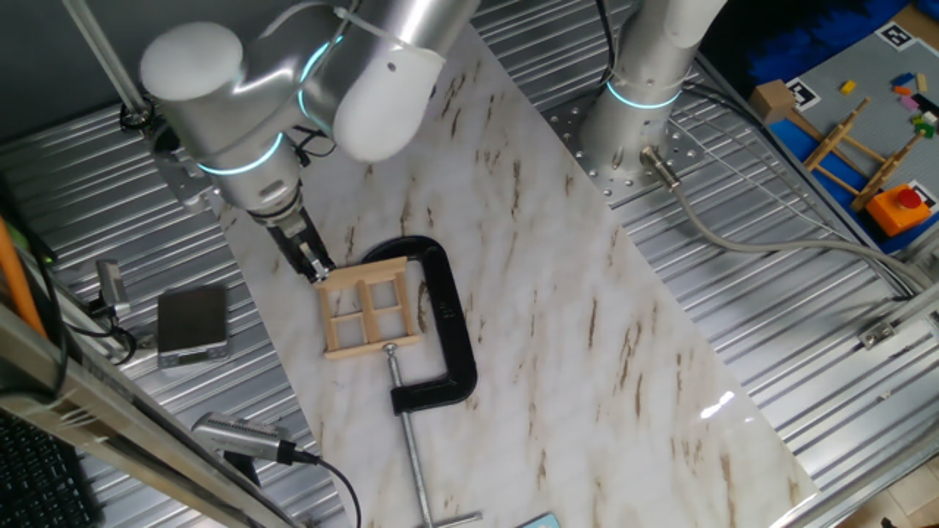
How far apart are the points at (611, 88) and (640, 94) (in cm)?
5.5
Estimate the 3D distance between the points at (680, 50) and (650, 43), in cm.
4.4
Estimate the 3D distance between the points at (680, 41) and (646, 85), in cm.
9.5
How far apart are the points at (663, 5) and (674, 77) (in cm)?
14.8
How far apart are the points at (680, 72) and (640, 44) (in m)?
0.085
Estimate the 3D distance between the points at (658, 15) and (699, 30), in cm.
7.0
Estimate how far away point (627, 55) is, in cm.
101.4
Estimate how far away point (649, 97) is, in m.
1.056
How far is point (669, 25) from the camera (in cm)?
92.4
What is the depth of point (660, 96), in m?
1.056
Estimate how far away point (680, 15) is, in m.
0.895
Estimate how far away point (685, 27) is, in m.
0.923
